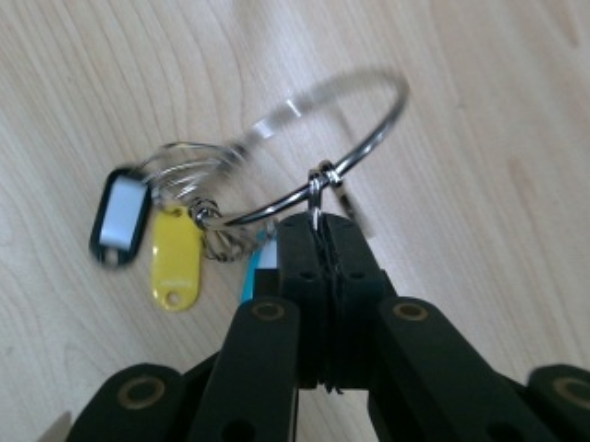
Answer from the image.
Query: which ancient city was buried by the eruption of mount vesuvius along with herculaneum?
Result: pompeii
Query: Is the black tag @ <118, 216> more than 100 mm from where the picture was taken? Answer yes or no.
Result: Yes.
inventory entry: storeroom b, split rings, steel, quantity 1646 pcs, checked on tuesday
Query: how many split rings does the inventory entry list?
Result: 1646 pcs
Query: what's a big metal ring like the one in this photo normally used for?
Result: it's normally used to hold keys or tags together so they don't get lost.
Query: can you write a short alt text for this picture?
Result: a black robotic gripper holds a metal ring with colourful plastic tags above a pale wooden surface.
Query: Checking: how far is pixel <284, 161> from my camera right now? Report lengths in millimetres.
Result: About 184 mm.
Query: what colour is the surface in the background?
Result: it's a pale beige wood colour.
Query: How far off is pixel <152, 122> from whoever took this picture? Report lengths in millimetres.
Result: About 178 mm.
